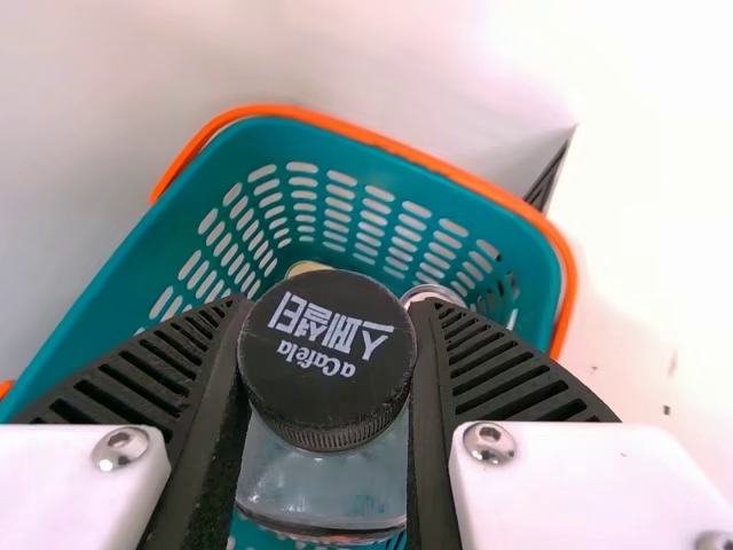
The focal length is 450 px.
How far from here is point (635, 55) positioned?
35.0 cm

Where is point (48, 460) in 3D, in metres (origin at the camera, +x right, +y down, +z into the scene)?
(-0.046, 0.028, 0.064)

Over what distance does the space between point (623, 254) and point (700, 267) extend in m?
0.067

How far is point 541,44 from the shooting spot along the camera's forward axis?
37.6 cm

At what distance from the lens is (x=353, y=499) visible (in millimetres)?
107

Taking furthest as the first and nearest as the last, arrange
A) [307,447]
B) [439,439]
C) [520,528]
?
[307,447], [439,439], [520,528]

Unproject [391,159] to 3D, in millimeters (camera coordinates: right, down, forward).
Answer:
(19, -83, 342)

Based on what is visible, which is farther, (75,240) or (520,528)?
(75,240)

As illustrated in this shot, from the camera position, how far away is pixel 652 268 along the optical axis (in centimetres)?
36.7

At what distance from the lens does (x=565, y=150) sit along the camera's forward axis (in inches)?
16.49

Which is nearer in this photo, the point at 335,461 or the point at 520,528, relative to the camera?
the point at 520,528

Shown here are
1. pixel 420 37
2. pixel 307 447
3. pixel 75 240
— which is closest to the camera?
pixel 307 447

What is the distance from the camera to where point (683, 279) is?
0.366 meters

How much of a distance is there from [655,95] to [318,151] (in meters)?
0.283

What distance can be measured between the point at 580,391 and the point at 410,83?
44.3 cm

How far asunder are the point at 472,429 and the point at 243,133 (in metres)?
0.299

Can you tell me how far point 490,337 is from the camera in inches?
4.07

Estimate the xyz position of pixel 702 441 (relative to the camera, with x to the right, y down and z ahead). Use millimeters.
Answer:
(241, 124, 317)

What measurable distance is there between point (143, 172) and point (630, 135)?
44.4 centimetres

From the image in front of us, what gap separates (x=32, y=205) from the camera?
1.121ft

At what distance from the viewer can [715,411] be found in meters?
0.325

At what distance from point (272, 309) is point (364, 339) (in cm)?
2.3

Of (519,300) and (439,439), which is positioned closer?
(439,439)
